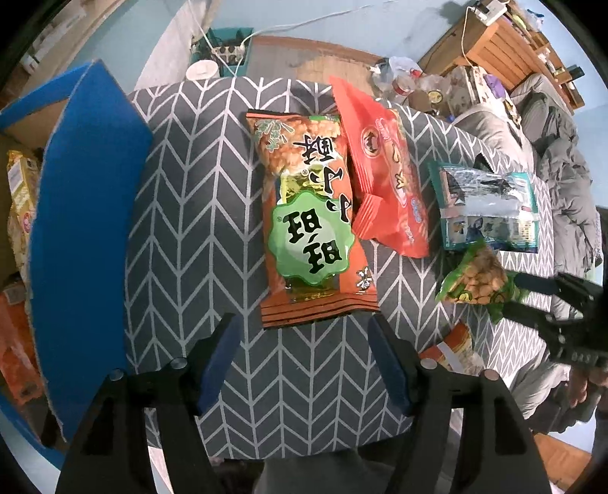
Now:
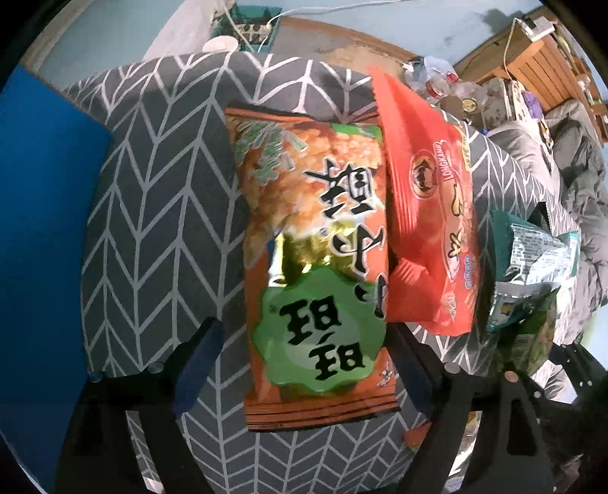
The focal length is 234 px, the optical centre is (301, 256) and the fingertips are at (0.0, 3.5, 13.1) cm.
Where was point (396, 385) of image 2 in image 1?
[377, 295]
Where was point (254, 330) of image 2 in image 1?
[268, 236]
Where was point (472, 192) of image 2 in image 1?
[418, 154]
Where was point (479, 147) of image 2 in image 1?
[421, 123]
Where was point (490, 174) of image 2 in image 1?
[433, 141]
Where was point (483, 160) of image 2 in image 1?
[425, 131]
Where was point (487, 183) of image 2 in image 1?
[431, 147]
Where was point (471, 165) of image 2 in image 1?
[415, 135]
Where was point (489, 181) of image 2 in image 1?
[433, 145]
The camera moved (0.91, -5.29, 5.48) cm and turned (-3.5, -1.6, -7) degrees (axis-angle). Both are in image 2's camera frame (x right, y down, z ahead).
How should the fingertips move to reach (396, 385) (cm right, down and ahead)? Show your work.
In image 1: (377, 295)
Lens distortion: too large to triangulate
Depth by eye ≈ 13.9 cm
Right of the camera ≈ 6.8 cm
Down from the camera ≈ 9.2 cm
Offset = (right, down, depth) − fingertips = (6.8, 9.2, 13.9) − (0.0, 3.5, 13.1) = (6.8, 5.7, 0.8) cm
Between the fingers? no
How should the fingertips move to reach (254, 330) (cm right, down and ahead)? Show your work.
In image 1: (268, 236)
Lens distortion: small
With the camera's turn undone = (268, 236) rotated by (3.5, 1.6, 7) degrees = (278, 218)
Shift in y = 218 − 330 = -112 px
Pixels from centre = 218 − 256 = -38 px
Depth = (focal length × move down − pixels from centre × move ahead) / shift = (234 × (-5.29) − (-38) × 5.48) / (-112) = (-1237.86 − (-208.24)) / (-112) = -1029.62 / (-112) = 9.2 cm
Right of the camera = (x − centre x) × depth / focal length = (254 − 301) × 9.2 / 234 = -1.8 cm
Down from the camera = (y − centre y) × depth / focal length = (330 − 256) × 9.2 / 234 = 2.9 cm
Offset = (right, down, depth) − fingertips = (-1.8, 2.9, 9.2) − (0.0, 3.5, 13.1) = (-1.8, -0.6, -3.9) cm
Between the fingers? maybe
